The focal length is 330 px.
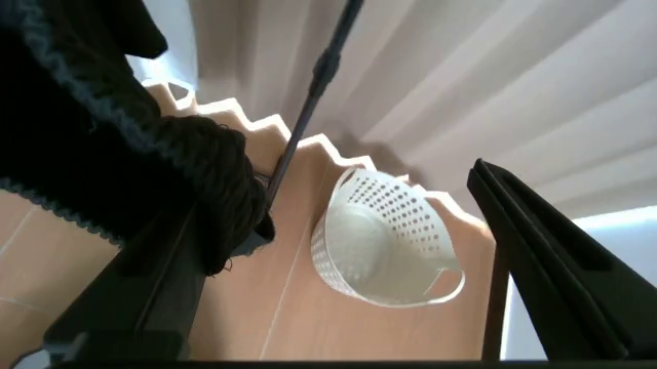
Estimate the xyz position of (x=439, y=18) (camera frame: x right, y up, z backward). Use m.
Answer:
(0.229, 0.339, -0.681)

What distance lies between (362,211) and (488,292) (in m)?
0.663

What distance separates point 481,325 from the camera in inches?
53.61

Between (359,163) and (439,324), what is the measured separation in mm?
706

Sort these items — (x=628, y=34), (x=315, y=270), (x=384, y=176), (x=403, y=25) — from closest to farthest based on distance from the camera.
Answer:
(x=628, y=34) → (x=403, y=25) → (x=384, y=176) → (x=315, y=270)

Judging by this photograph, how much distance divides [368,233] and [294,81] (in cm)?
64.2

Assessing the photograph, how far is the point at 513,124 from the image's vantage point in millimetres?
878

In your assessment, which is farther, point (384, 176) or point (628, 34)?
point (384, 176)

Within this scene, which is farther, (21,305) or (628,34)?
(21,305)

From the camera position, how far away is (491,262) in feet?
4.855

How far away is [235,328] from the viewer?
1.074 m

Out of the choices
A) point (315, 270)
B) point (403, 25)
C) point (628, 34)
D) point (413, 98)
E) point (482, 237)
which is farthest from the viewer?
point (482, 237)

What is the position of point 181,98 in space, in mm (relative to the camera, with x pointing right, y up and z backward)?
(-543, 318, -1238)

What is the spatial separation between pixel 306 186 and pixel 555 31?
0.905 metres

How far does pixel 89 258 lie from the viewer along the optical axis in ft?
3.329

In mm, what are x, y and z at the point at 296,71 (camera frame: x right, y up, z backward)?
(-94, 339, -999)

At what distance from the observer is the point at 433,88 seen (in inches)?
33.33

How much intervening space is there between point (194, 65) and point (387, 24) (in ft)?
1.634

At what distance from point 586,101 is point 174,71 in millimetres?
996

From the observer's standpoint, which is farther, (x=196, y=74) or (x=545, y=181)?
(x=545, y=181)

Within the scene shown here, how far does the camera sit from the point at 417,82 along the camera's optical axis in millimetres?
823

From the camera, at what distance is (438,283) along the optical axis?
1.025 m

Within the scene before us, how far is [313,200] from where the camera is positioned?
1.300 metres
